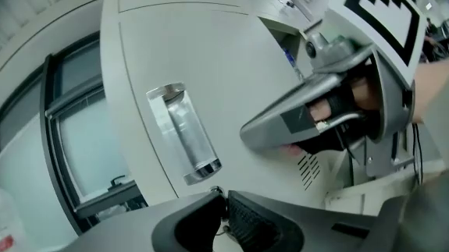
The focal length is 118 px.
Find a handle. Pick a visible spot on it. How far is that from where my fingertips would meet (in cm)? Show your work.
Where the fingertips would meet: pixel (231, 188), depth ≈ 11.0 cm
Handle: pixel (186, 130), depth ≈ 11.8 cm
Forward = object depth − fingertip depth = 11.8 − 11.0 = 0.8 cm
Right of the fingertips ≈ -4.6 cm
Down from the fingertips ≈ -5.7 cm
Straight-line distance = √(forward² + right² + down²) = √(0.8² + (-4.6)² + (-5.7)²) = 7.4 cm
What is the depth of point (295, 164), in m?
0.174
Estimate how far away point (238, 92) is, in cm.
15.0
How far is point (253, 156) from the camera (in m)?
0.144
